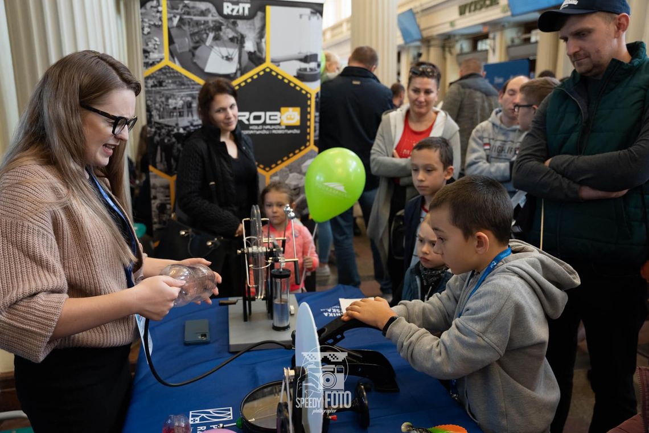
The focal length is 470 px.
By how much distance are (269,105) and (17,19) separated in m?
1.66

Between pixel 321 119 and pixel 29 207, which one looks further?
pixel 321 119

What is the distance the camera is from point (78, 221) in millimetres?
1074

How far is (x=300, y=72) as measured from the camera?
347 centimetres

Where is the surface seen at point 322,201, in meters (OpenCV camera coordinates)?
(-0.01, -0.09, 2.79)

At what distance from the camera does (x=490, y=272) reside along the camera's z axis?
1.24 m

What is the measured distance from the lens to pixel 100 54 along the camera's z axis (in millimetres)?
1174

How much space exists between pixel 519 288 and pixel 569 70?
7.89 meters

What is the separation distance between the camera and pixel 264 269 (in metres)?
1.64

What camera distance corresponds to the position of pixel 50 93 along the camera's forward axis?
107 centimetres

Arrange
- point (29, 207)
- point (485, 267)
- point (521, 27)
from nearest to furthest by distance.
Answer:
point (29, 207), point (485, 267), point (521, 27)

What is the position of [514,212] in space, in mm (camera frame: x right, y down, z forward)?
(941, -21, 2346)

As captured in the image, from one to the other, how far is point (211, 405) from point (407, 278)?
3.72 ft

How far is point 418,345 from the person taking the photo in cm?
120

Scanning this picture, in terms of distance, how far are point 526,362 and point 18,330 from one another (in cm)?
117

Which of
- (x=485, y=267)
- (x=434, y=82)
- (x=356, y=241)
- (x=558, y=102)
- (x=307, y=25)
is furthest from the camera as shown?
(x=356, y=241)

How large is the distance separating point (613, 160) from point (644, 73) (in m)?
0.32

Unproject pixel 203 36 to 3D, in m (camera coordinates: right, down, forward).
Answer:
(-0.82, -1.22, 3.22)

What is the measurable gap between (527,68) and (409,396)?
515 centimetres

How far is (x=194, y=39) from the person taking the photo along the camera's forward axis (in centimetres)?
320

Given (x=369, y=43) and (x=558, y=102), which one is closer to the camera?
(x=558, y=102)

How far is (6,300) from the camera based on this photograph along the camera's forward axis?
95 cm

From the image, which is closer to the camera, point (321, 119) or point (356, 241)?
point (321, 119)
